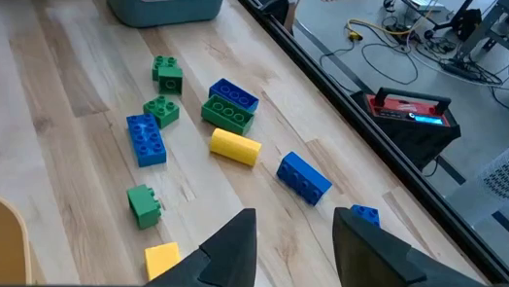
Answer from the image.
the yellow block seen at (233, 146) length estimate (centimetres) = 5.9
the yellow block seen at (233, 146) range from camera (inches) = 15.1
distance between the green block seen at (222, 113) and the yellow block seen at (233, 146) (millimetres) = 63
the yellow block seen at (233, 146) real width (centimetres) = 3.0
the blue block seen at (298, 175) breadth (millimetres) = 33
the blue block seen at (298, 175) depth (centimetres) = 37.5
